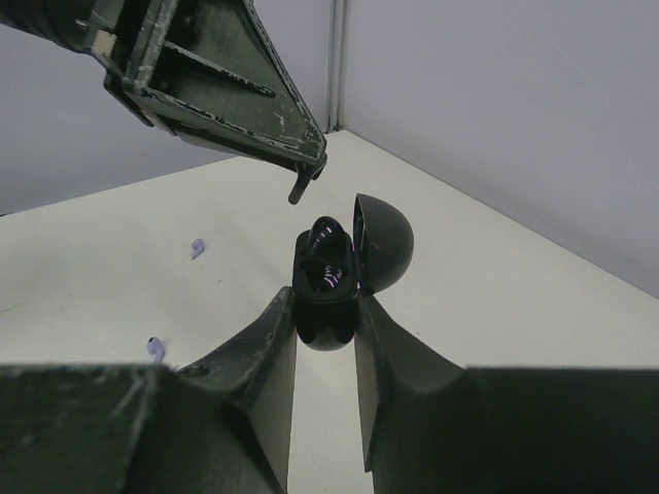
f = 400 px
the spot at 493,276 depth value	511 millimeters
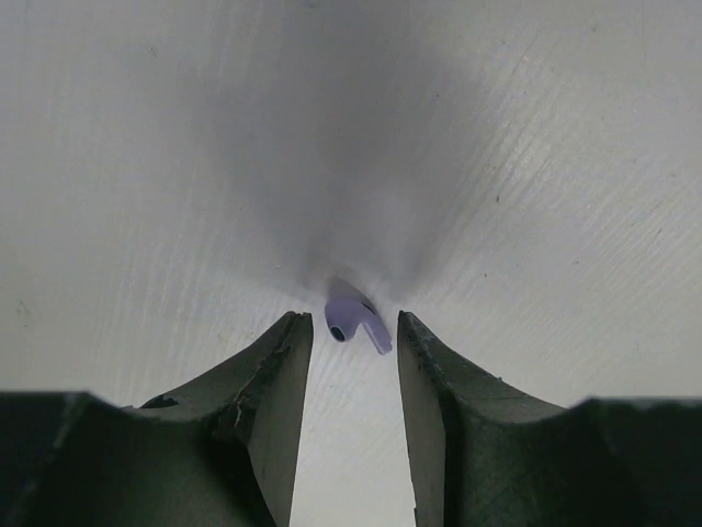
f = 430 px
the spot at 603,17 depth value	111 millimeters
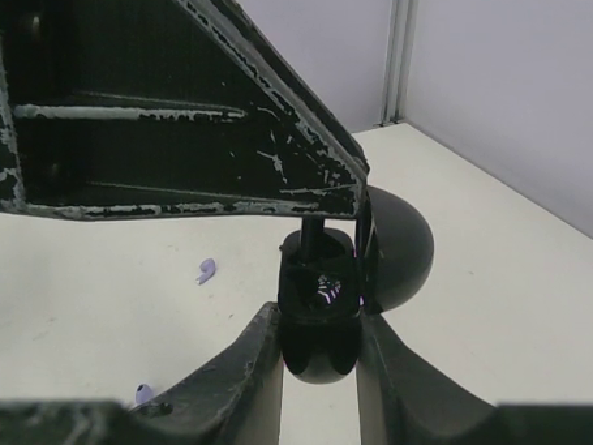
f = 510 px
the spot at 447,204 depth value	648 millimeters
